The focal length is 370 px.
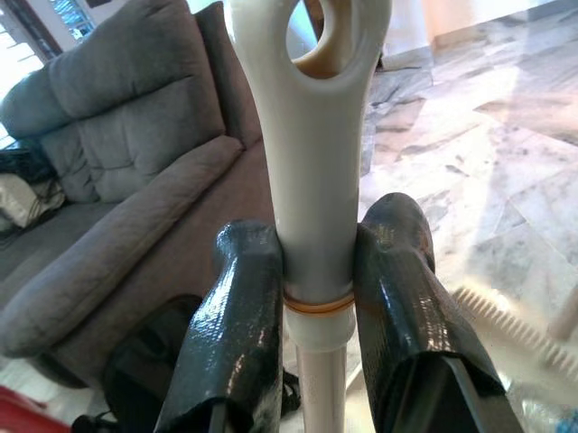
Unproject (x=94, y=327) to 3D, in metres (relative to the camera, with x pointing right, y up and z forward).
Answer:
(-0.413, -0.238, 0.771)

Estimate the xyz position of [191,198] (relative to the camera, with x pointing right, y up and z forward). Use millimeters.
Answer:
(-240, 37, 890)

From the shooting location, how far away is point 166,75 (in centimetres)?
92.7

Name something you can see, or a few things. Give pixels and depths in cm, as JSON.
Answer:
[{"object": "dustpan handle", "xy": [309, 135], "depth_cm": 7.1}]

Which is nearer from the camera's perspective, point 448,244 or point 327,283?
point 327,283

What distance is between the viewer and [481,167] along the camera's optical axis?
4.269 feet

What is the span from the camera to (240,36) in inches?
2.45

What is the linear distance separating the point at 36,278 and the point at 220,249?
90.6 centimetres

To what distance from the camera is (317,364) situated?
121 mm

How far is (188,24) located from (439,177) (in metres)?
0.978

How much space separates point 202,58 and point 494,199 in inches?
37.67

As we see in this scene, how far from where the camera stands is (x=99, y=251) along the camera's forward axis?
78.6 cm

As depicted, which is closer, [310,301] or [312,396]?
[310,301]

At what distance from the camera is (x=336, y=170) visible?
7.7cm

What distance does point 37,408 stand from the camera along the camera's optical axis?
1086 mm

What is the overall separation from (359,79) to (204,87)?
0.971 meters

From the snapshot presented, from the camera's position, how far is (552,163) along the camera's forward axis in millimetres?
1174

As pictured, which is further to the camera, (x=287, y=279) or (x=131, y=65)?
(x=131, y=65)
